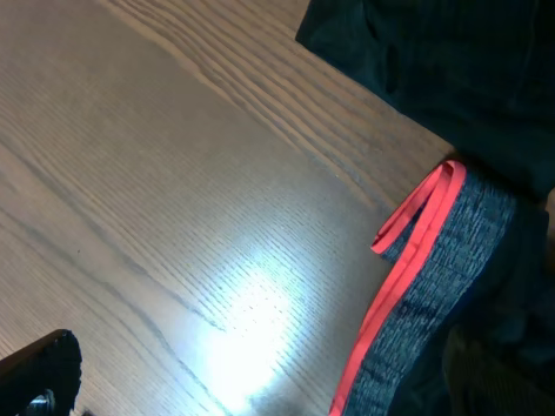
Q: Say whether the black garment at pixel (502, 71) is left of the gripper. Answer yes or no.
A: no
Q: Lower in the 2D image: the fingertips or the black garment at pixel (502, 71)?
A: the fingertips
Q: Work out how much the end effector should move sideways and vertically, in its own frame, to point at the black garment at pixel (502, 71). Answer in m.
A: right by 0.146 m and up by 0.049 m
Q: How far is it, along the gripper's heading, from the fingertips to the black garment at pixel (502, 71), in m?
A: roughly 0.164 m
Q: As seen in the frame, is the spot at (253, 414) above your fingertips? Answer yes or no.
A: no
